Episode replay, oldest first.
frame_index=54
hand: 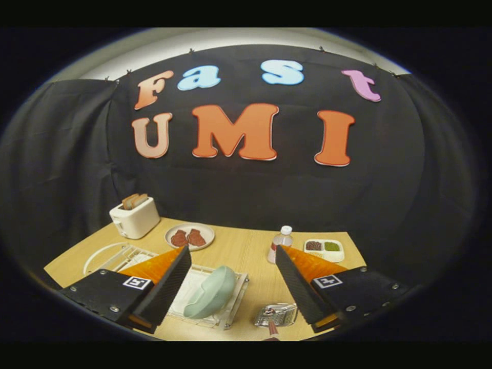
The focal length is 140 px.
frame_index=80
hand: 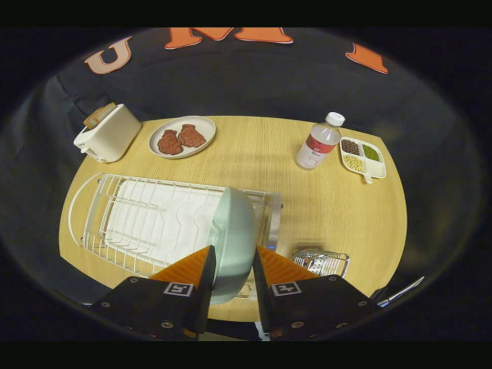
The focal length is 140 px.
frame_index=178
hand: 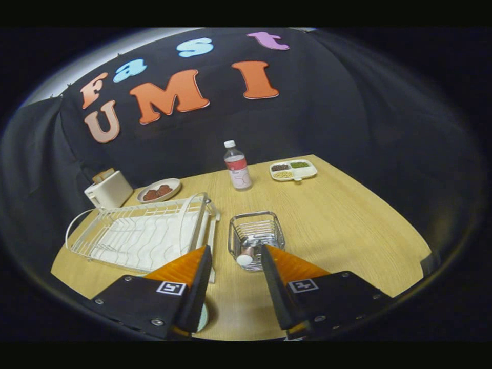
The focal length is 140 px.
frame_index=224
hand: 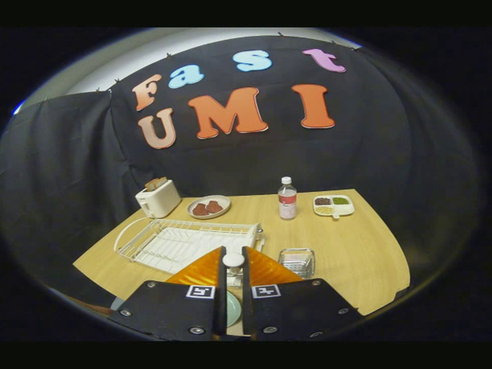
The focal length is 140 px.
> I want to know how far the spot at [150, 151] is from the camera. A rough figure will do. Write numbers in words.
seven hundred sixty-seven millimetres
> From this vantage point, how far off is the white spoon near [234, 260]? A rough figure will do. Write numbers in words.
one hundred four millimetres
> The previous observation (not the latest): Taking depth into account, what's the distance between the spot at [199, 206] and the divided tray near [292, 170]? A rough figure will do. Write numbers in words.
three hundred sixty-one millimetres
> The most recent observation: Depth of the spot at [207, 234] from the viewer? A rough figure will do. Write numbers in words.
four hundred sixty-five millimetres
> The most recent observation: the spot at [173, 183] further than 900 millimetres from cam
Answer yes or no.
no
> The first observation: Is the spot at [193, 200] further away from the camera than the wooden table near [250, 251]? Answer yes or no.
yes
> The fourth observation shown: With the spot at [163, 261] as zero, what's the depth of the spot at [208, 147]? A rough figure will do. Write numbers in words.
three hundred eighty-one millimetres
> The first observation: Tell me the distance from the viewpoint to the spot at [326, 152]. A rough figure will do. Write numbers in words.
five hundred thirty-eight millimetres
